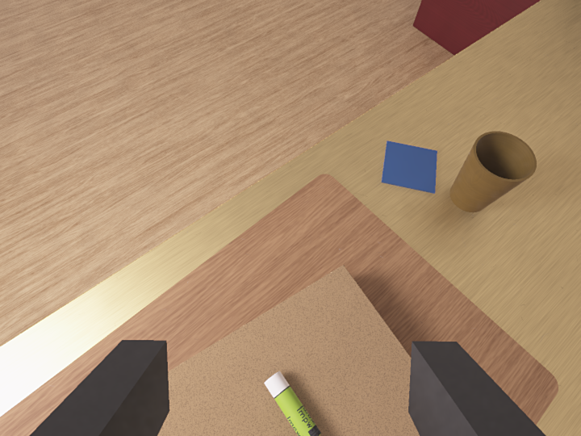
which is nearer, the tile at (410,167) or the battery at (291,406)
battery
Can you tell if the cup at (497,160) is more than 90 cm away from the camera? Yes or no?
No
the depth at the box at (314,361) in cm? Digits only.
37.6
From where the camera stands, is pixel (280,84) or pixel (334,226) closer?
pixel (334,226)
